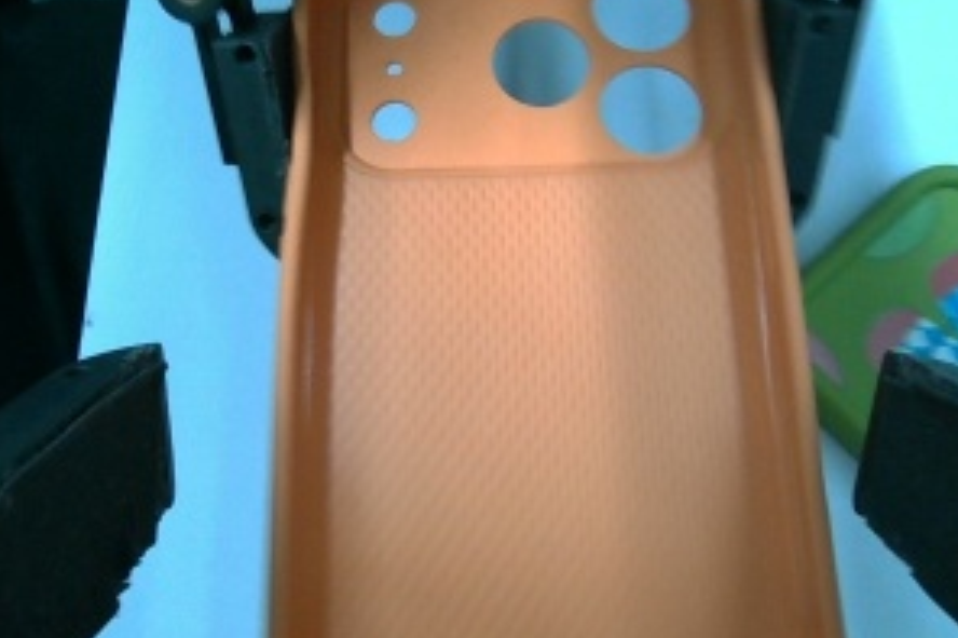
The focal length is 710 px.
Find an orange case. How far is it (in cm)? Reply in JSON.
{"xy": [551, 545], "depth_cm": 10.6}
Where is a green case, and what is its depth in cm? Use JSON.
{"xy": [949, 280], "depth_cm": 17.1}
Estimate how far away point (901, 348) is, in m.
0.167
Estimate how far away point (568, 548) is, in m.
0.105
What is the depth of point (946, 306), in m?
0.169
